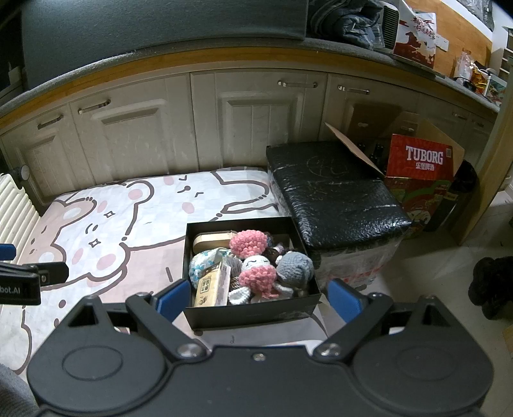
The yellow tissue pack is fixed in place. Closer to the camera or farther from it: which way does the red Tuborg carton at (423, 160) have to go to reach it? closer
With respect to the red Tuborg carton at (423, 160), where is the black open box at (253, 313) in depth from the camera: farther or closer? closer
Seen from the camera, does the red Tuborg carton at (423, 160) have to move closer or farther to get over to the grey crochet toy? closer
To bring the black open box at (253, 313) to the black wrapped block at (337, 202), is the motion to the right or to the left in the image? right
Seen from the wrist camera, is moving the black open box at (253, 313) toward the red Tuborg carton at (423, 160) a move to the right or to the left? right
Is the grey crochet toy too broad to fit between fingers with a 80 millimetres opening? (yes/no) No.
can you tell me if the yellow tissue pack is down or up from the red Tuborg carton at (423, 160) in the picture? down
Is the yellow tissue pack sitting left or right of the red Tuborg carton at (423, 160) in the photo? left
